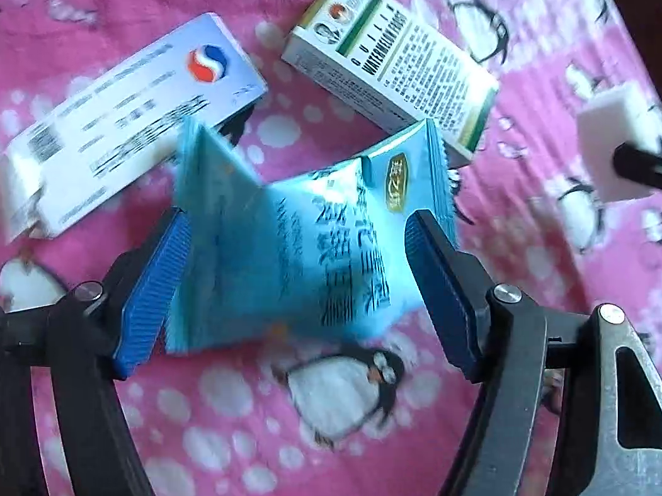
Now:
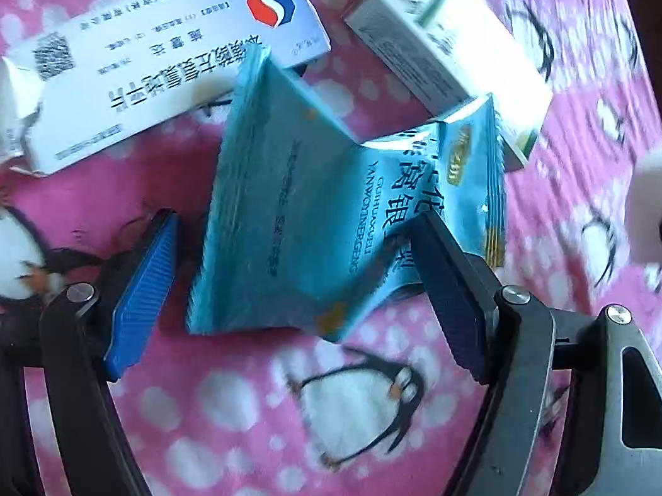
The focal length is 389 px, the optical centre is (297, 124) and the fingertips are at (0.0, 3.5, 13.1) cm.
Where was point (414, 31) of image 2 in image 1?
[336, 61]
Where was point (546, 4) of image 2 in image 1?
out of view
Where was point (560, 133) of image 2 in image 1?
[524, 111]
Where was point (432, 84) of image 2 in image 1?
[367, 102]
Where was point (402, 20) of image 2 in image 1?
[323, 53]
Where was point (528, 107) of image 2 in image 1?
[467, 104]
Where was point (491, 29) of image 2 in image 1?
[419, 38]
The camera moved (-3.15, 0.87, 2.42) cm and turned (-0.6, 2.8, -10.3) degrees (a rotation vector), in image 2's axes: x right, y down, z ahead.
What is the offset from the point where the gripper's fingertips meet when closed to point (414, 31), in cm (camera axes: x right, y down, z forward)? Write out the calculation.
In image 1: (336, 61)
Lens distortion: small
Corrected for the turn = (336, 61) rotated by (0.6, -2.8, 10.3) degrees = (328, 63)
Parallax in x = 328 − 414 = -86 px
Pixels from centre = 328 − 297 = 31 px
Depth = (focal length × move right − pixels from centre × move ahead) ÷ parallax = (389 × (-3.15) − 31 × 2.42) ÷ (-86) = (-1225.35 − 75.02) ÷ (-86) = -1300.37 ÷ (-86) = 15.1 cm
Right of the camera ≈ 4.8 cm
Down from the camera ≈ -3.8 cm
From the fingertips = (right, down, depth) − fingertips = (4.8, -3.8, 15.1) − (0.0, 3.5, 13.1) = (4.8, -7.3, 2.0) cm
Would the fingertips close on that exact spot? no
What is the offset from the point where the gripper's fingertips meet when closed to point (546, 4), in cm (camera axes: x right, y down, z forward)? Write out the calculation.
In image 1: out of view, so can't triangulate
Depth by eye ≈ 22.5 cm
Right of the camera ≈ 17.6 cm
Down from the camera ≈ -8.5 cm
From the fingertips = (right, down, depth) − fingertips = (17.6, -8.5, 22.5) − (0.0, 3.5, 13.1) = (17.6, -12.0, 9.4) cm
Would the fingertips close on that exact spot? no
